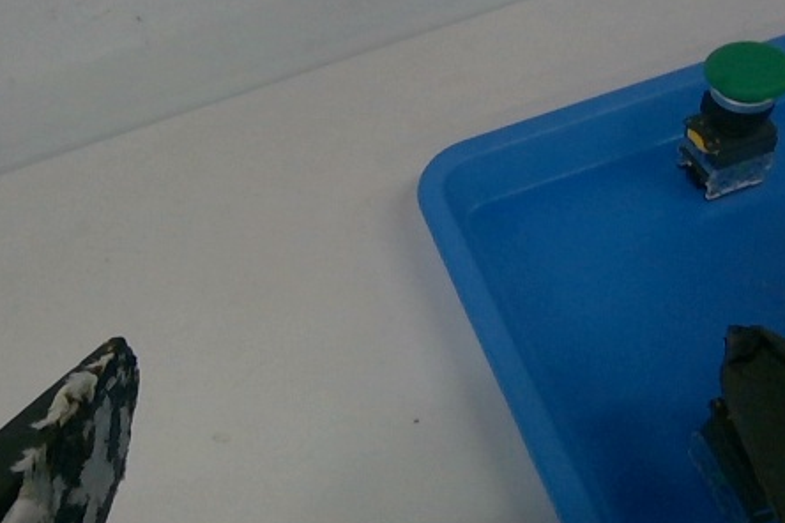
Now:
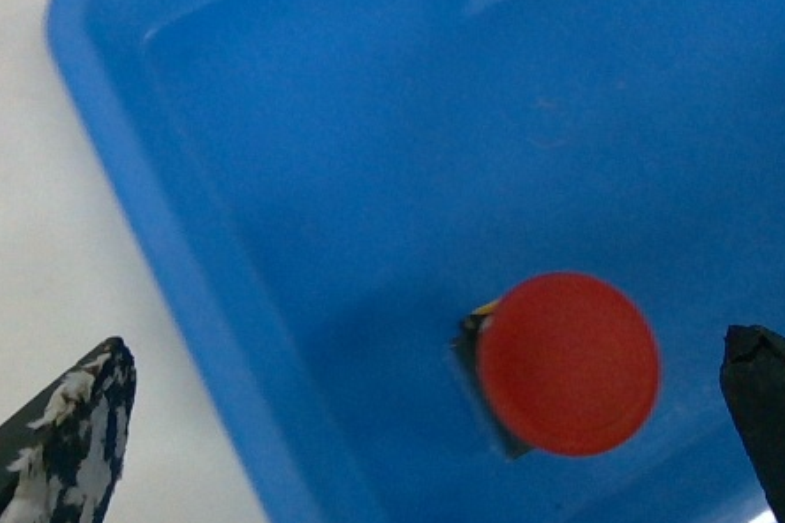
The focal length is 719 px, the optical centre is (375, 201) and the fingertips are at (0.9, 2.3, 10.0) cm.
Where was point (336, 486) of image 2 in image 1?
out of view
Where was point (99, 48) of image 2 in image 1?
[451, 208]
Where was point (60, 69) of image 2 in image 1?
[425, 219]
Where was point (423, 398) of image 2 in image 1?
[671, 479]
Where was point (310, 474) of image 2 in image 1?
[601, 515]
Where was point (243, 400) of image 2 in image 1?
[553, 458]
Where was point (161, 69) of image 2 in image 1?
[480, 233]
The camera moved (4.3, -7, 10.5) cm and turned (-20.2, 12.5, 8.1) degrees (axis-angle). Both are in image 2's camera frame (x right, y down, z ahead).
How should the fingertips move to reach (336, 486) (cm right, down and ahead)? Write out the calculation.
Match in image 1: out of view, so can't triangulate
Depth ≈ 19.7 cm
Right of the camera = (x − centre x) × depth ÷ focal length = (336 − 375) × 19.7 ÷ 719 = -1.1 cm
Down from the camera = (y − centre y) × depth ÷ focal length = (486 − 201) × 19.7 ÷ 719 = 7.8 cm
Offset = (right, down, depth) − fingertips = (-1.1, 7.8, 19.7) − (0.9, 2.3, 10.0) = (-2.0, 5.5, 9.7) cm
Between the fingers? no
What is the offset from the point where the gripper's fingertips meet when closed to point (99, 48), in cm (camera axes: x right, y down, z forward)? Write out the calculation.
Match in image 1: (451, 208)
Lens distortion: small
Without the rotation = (451, 208) rotated by (20.2, -12.5, -8.1) degrees = (273, -56)
Shift in x = 273 − 99 = 174 px
Pixels from centre = 273 − 375 = -102 px
Depth = (focal length × move right − pixels from centre × move ahead) ÷ shift = (719 × 4.3 − (-102) × 10.5) ÷ 174 = (3091.7 − (-1071)) ÷ 174 = 4162.7 ÷ 174 = 23.9 cm
Right of the camera = (x − centre x) × depth ÷ focal length = (99 − 375) × 23.9 ÷ 719 = -9.2 cm
Down from the camera = (y − centre y) × depth ÷ focal length = (48 − 201) × 23.9 ÷ 719 = -5.1 cm
Offset = (right, down, depth) − fingertips = (-9.2, -5.1, 23.9) − (0.9, 2.3, 10.0) = (-10.1, -7.4, 13.9) cm
Between the fingers? no
